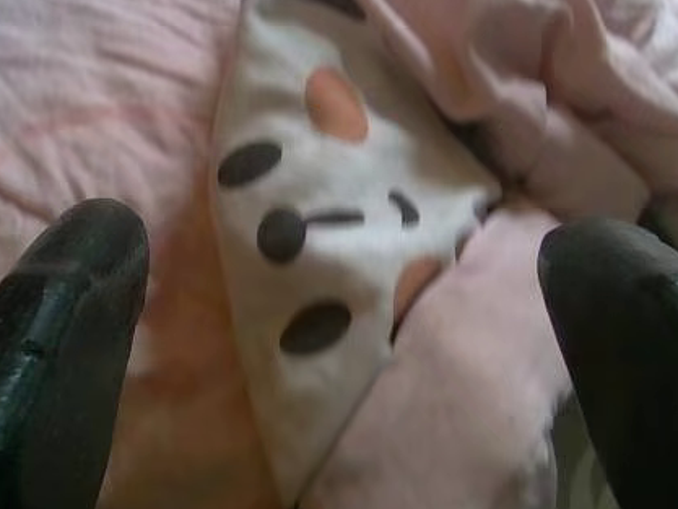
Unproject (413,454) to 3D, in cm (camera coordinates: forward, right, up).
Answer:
(18.4, 2.0, -5.5)

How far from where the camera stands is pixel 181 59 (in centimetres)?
30.6

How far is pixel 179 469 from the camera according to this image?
0.770ft

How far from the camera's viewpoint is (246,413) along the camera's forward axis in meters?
0.224

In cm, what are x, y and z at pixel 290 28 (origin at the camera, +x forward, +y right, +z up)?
(23.9, -1.9, 8.5)

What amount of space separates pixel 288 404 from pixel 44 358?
0.474 feet

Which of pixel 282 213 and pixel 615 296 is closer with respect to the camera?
pixel 615 296

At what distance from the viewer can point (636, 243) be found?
0.086m

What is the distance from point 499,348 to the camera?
196 mm

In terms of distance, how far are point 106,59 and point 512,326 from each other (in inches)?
8.83

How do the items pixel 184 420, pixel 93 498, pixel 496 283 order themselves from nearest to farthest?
pixel 93 498 → pixel 496 283 → pixel 184 420

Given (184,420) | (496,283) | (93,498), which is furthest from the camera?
(184,420)

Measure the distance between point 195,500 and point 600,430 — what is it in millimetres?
180

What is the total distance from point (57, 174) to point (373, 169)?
139 millimetres

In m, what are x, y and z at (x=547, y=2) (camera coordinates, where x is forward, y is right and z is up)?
(0.229, 0.073, 0.089)

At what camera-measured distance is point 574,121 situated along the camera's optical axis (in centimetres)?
23.7

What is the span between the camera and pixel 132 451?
0.242 metres

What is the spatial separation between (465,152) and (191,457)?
0.488ft

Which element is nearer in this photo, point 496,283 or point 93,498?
point 93,498

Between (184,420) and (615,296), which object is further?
(184,420)

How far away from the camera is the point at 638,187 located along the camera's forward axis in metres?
0.244

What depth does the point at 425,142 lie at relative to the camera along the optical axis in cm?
23.9

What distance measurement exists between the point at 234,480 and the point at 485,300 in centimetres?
10.4
